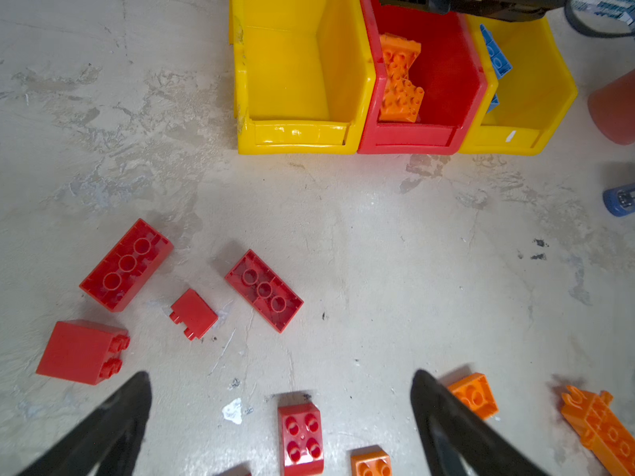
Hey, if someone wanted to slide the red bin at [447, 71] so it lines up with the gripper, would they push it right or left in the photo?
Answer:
left
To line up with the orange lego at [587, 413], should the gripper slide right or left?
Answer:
right
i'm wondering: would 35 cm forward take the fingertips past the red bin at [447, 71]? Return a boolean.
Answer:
true
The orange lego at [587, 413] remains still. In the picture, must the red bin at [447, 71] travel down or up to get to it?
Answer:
down
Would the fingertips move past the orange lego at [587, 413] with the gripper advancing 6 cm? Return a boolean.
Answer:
false
